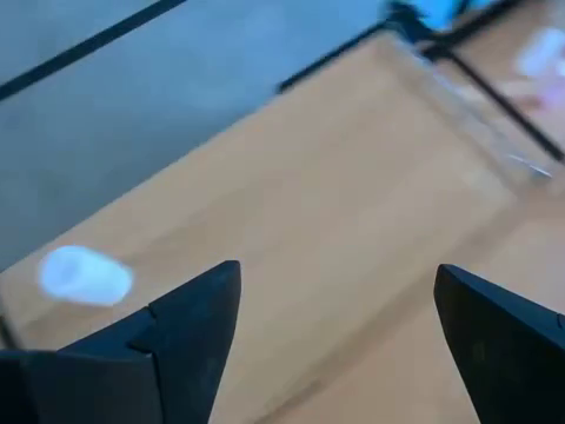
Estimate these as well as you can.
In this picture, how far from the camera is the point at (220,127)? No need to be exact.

Around 1444 mm.

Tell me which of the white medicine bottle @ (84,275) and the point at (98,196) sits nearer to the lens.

That would be the white medicine bottle @ (84,275).

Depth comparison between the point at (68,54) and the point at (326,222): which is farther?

The point at (68,54) lies farther out.

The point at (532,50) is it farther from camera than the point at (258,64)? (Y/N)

N

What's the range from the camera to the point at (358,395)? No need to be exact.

About 391 mm.

